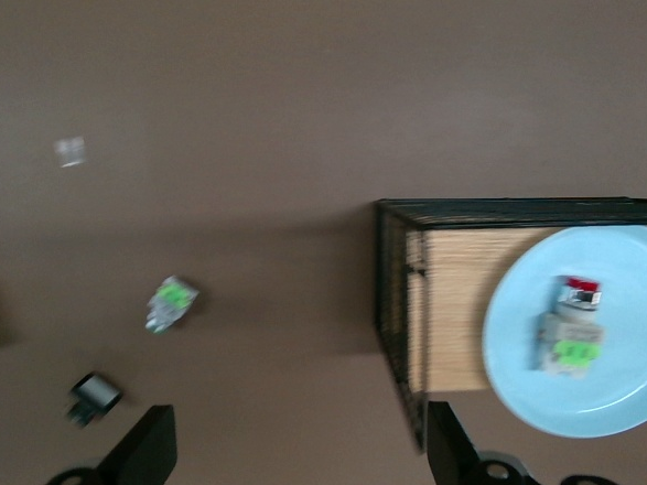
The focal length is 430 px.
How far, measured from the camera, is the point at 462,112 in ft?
1.58

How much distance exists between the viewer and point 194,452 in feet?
1.81

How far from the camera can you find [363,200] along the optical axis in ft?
1.63

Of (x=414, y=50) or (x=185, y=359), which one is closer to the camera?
(x=414, y=50)

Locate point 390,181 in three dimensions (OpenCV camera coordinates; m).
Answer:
(0.078, -0.070, 0.494)

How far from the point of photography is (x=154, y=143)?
1.605ft

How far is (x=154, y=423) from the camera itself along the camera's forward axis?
133 millimetres

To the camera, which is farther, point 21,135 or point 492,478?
point 21,135

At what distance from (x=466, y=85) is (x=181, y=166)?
0.34 meters

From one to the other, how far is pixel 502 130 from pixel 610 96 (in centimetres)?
12.7

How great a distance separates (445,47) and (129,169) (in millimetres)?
381

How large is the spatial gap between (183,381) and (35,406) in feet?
0.64

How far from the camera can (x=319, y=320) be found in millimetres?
522

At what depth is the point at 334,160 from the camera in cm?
49.1

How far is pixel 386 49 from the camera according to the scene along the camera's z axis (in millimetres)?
471

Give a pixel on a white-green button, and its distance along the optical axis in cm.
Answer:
(171,304), 49.2 cm

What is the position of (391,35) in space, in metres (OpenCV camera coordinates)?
(0.075, -0.226, 0.468)

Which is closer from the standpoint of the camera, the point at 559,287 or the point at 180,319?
the point at 559,287
